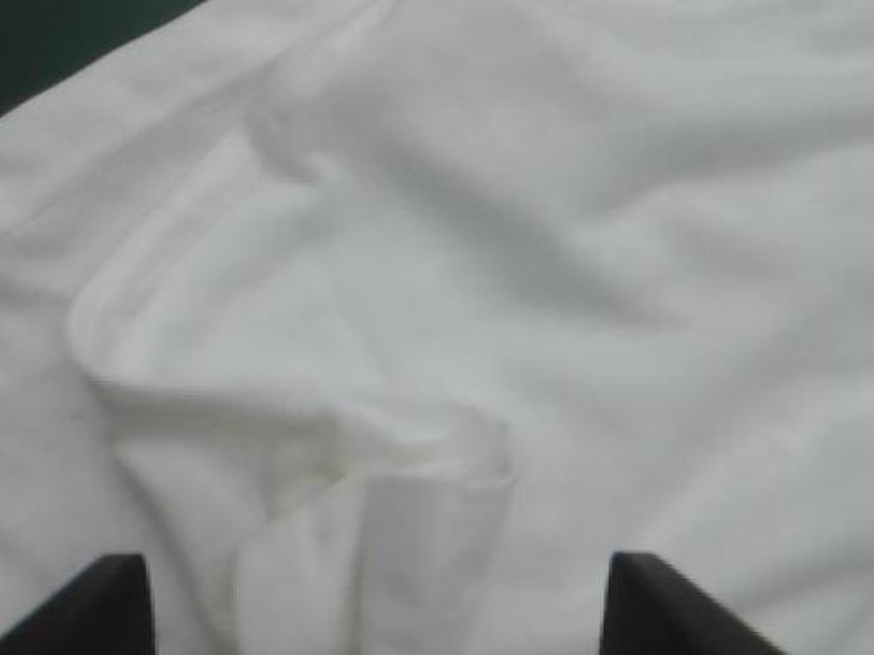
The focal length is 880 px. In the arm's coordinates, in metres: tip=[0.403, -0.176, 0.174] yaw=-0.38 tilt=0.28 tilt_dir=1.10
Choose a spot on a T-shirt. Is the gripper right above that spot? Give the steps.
T-shirt: pixel (401, 483)
Going straight down, the gripper lands at: (373, 493)
Offset right in the picture ~ 0.006 m
Offset up in the picture ~ 0.004 m
Picture right, in the arm's axes = (cos(yaw), sin(yaw)) = (cos(-0.38), sin(-0.38)) = (0.929, -0.371)
Picture up, in the arm's axes = (-sin(yaw), cos(yaw)) = (0.371, 0.929)
Move = offset right * picture right + offset up * picture up = 0.006 * (0.929, -0.371) + 0.004 * (0.371, 0.929) = (0.007, 0.001) m
New position = tip + move = (0.403, -0.176) + (0.007, 0.001) = (0.410, -0.175) m
Distance to move = sqrt(0.007**2 + 0.001**2) = 0.007 m
Lined up (within 0.02 m)? 0.007 < 0.02, so yes
